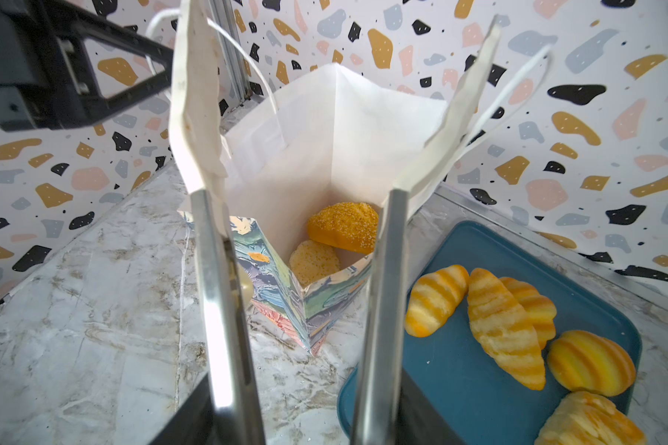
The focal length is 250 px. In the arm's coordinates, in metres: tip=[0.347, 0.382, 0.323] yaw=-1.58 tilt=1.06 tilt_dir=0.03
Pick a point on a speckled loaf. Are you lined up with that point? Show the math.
Speckled loaf: pixel (342, 225)
Spot straight below the gripper: (316, 390)
Offset right in the picture: about 0.042 m
Offset up in the picture: about 0.173 m
Picture right, in the arm's axes = (cos(yaw), sin(yaw)) = (cos(-1.58), sin(-1.58)) = (-0.009, -1.000)
Picture up, in the arm's axes = (-sin(yaw), cos(yaw)) = (1.000, -0.009)
Move = offset right * picture right + offset up * picture up = 0.042 * (-0.009, -1.000) + 0.173 * (1.000, -0.009) = (0.173, -0.044) m
New position = tip + move = (0.347, 0.382) + (0.173, -0.044) = (0.520, 0.338) m
Length of the move = sqrt(0.173^2 + (-0.044)^2) = 0.179 m
Lined up (within 0.02 m)? 0.179 >= 0.02, so no
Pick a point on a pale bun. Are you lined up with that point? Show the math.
Pale bun: pixel (312, 261)
Spot straight below the gripper: (316, 390)
Offset right in the picture: about -0.001 m
Offset up in the picture: about 0.160 m
Picture right, in the arm's axes = (cos(yaw), sin(yaw)) = (cos(-1.58), sin(-1.58)) = (-0.009, -1.000)
Picture up, in the arm's axes = (-sin(yaw), cos(yaw)) = (1.000, -0.009)
Move = offset right * picture right + offset up * picture up = -0.001 * (-0.009, -1.000) + 0.160 * (1.000, -0.009) = (0.160, 0.000) m
New position = tip + move = (0.347, 0.382) + (0.160, 0.000) = (0.507, 0.382) m
Length of the move = sqrt(0.160^2 + 0.000^2) = 0.160 m
Lined up (within 0.02 m)? 0.160 >= 0.02, so no
